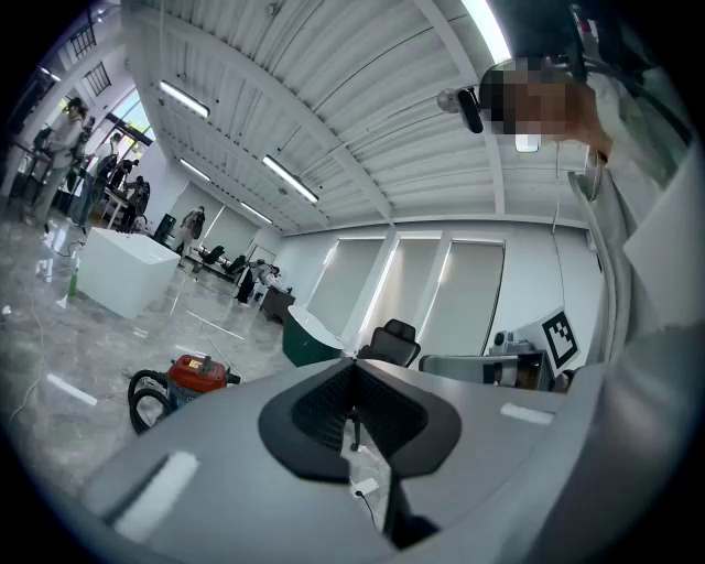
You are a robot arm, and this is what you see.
**Please compute the straight-line distance between pixel 216,179 and pixel 320,285. (in feet)**
16.0

**Please compute the straight-line distance between pixel 249,202 and pixel 437,163. (in feet)**
17.8

**Please compute the straight-line distance between pixel 421,313 and pixel 312,278. (in feet)**
9.4

**Along the viewing direction, how far away is pixel 312,278? (in feet)**
13.6

**Quick one: depth of pixel 216,179? (in feet)**
12.8

